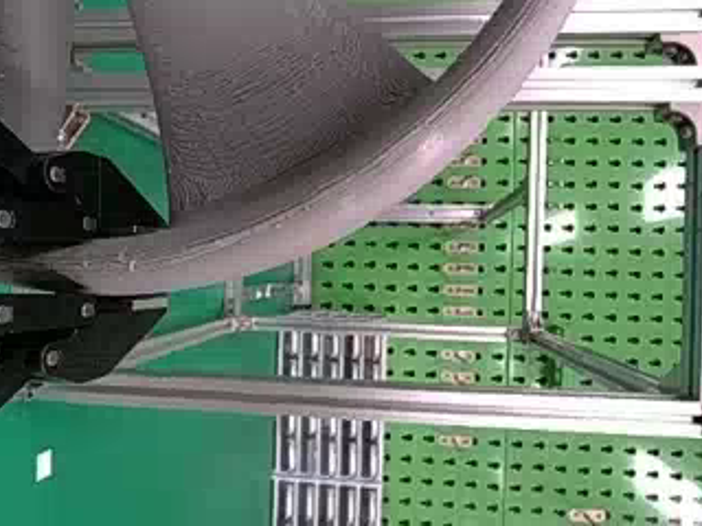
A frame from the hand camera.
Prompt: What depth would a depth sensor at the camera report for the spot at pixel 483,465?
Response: Depth: 107.2 cm.

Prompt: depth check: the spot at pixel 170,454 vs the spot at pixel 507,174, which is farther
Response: The farther one is the spot at pixel 507,174.

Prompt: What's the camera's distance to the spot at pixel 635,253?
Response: The depth is 105.1 cm.

